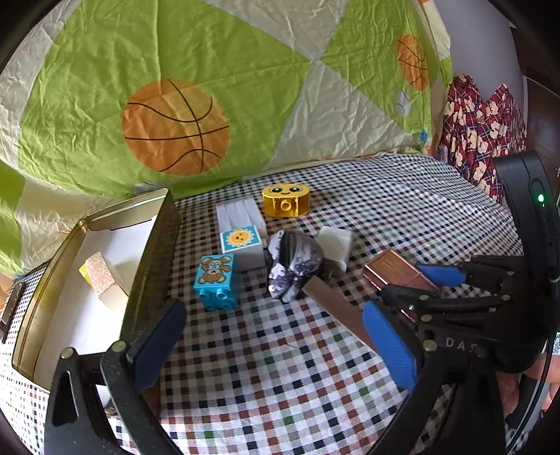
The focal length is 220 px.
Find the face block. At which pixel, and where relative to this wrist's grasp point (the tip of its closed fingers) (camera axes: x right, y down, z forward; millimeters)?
(285, 201), offset (16, -82, 137)

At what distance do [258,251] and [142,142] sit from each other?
226 mm

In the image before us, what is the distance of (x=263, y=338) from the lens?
15.4 centimetres

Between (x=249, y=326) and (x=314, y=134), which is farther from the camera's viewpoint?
(x=314, y=134)

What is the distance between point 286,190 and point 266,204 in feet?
0.106

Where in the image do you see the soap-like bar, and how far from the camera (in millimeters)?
(336, 242), 203 millimeters

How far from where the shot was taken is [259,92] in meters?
0.263

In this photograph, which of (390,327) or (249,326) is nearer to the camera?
(390,327)

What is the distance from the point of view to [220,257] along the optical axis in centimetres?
18.5

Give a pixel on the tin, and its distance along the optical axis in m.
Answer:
[147, 266], 0.166 m

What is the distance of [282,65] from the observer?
24.8 cm

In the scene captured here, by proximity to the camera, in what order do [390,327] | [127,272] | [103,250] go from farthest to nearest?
[103,250]
[127,272]
[390,327]

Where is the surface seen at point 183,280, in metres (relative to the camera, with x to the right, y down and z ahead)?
(-0.094, 0.044, 0.207)

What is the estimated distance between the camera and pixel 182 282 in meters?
0.206

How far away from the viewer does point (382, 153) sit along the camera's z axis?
417 mm

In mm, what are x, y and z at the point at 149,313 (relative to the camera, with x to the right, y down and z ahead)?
(-102, 61, 147)

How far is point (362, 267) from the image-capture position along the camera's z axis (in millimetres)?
199

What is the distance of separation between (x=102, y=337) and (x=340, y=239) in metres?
0.262

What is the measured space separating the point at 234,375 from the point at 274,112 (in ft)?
1.107

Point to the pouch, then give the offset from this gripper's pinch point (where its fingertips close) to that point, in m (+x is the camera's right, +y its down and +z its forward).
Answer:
[294,264], offset (0.016, -0.015, 0.030)

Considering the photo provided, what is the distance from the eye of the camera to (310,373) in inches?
5.03
